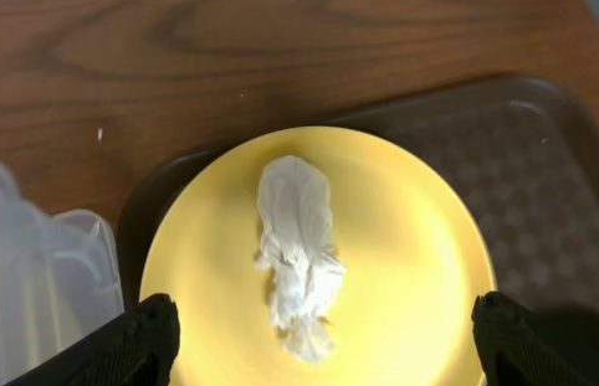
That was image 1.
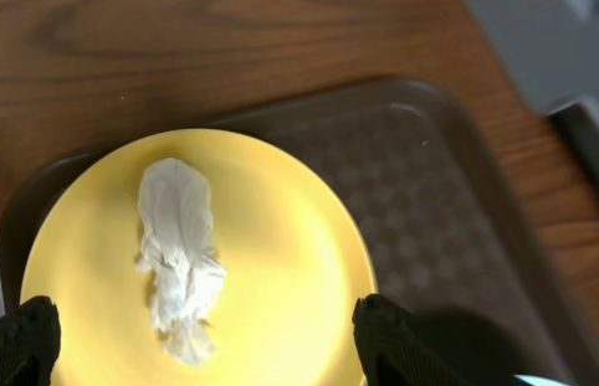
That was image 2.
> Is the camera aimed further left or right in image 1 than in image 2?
Left.
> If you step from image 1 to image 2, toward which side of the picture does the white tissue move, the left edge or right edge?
Left edge.
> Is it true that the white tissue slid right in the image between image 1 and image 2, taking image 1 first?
No.
